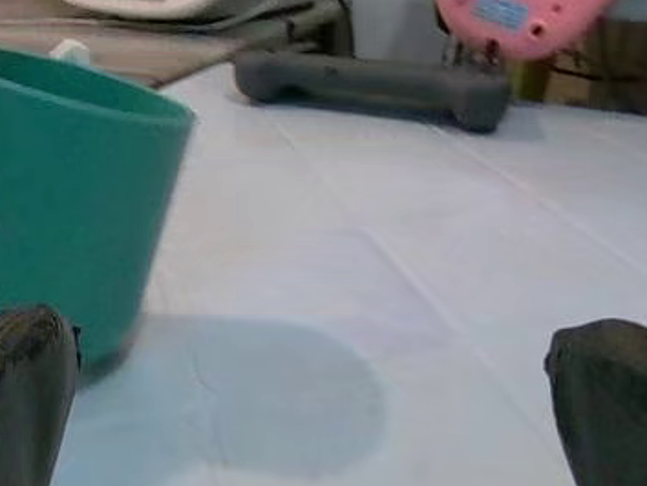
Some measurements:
Seen from the camera, of point (x=247, y=348) and point (x=452, y=262) the further one is point (x=452, y=262).
In camera coordinates, point (x=216, y=421) has a depth of 242 mm.
The straight-line distance between point (x=216, y=421) and point (x=450, y=278) is 145 mm.
From where the picture was taken, point (x=605, y=481) is about 90 mm away.
Of point (x=450, y=278) and point (x=580, y=158), the more remote from the camera is point (x=580, y=158).
The distance of point (x=452, y=262) from point (x=605, y=481) is about 272 mm.
From the viewpoint of this photo, point (x=476, y=483) is 226 mm away.
